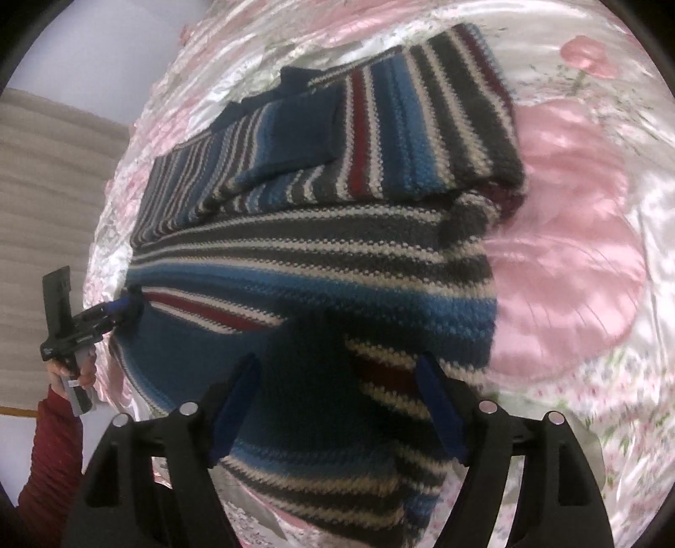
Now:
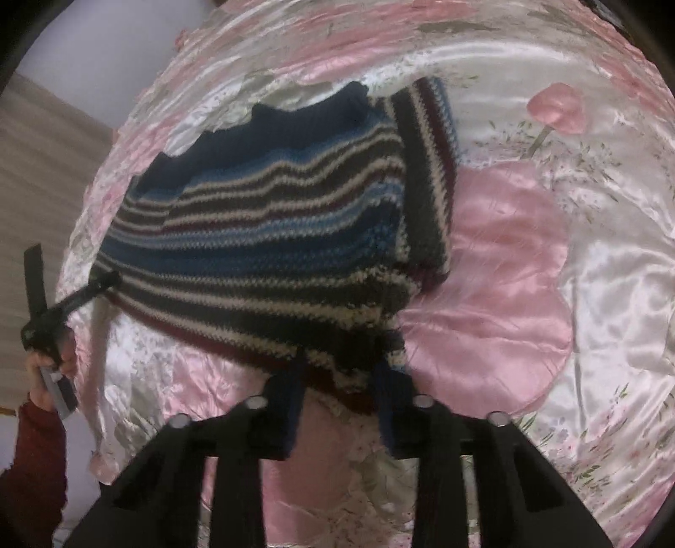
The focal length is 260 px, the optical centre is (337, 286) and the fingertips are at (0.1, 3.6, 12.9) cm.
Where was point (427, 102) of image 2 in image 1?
[470, 44]
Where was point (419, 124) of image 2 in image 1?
[466, 64]
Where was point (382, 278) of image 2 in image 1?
[461, 200]
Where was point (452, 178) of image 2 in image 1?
[511, 108]
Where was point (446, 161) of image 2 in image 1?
[502, 94]
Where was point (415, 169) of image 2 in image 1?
[471, 101]
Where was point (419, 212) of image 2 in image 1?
[490, 130]
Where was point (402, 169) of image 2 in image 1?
[459, 103]
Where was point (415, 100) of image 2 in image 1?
[456, 43]
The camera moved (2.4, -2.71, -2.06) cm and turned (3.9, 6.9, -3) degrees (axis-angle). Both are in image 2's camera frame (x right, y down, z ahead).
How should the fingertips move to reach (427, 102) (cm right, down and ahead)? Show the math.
Same point in image 1: (470, 44)
Lens distortion: too large to triangulate
Depth by eye: about 15.4 cm
Right of the camera: about 7.0 cm
Down from the camera: about -14.2 cm
Offset = (right, down, depth) - fingertips = (7.0, -14.2, 15.4) - (0.1, 3.6, 12.9) = (6.9, -17.8, 2.5) cm
Between the fingers? no
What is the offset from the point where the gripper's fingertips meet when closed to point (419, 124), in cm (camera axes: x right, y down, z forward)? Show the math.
Same point in image 1: (466, 64)
Lens distortion: too large to triangulate
Depth by eye: about 15.9 cm
Right of the camera: about 6.2 cm
Down from the camera: about -12.1 cm
Offset = (right, down, depth) - fingertips = (6.2, -12.1, 15.9) - (0.1, 3.6, 12.9) = (6.1, -15.7, 3.0) cm
Between the fingers? no
